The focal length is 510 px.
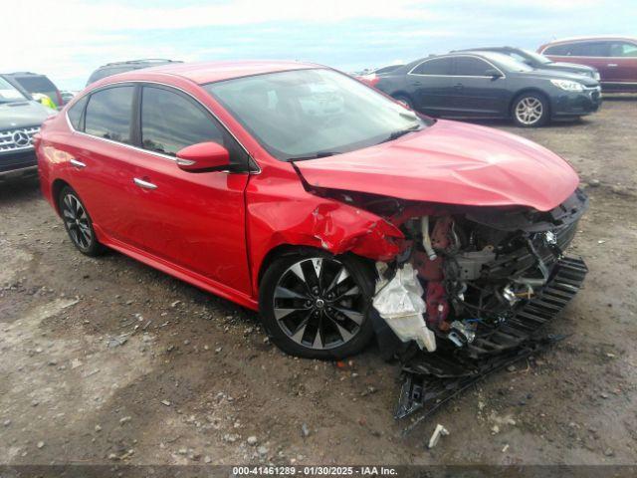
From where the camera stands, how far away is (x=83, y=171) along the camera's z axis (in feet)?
13.9

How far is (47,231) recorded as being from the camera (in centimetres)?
569

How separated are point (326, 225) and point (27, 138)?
19.2ft

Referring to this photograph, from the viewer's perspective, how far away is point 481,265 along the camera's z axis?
2594 millimetres

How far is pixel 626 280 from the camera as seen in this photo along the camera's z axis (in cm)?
372

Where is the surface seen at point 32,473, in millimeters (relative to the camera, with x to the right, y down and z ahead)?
(-1368, 1121, 2451)

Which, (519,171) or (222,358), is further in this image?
(222,358)

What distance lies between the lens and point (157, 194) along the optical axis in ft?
11.3

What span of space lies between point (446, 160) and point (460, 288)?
68 centimetres

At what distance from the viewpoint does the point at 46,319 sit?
3.85 m

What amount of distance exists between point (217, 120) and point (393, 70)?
9.84 m

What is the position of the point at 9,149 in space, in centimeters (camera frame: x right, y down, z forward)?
(-398, -115, 660)

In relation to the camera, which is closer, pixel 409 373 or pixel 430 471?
pixel 430 471

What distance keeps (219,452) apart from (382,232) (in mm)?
1329

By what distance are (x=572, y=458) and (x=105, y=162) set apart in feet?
11.7

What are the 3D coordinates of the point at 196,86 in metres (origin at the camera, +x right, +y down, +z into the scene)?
(-0.79, -0.99, 3.34)

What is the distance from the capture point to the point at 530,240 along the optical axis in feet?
8.89

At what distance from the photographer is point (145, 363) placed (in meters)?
3.20

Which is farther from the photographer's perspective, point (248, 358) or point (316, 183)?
point (248, 358)

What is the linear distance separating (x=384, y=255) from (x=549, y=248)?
995 mm

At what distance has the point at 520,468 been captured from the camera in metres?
2.24

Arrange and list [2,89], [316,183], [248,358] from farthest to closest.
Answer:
[2,89] → [248,358] → [316,183]

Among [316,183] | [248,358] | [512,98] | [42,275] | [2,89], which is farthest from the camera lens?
[512,98]
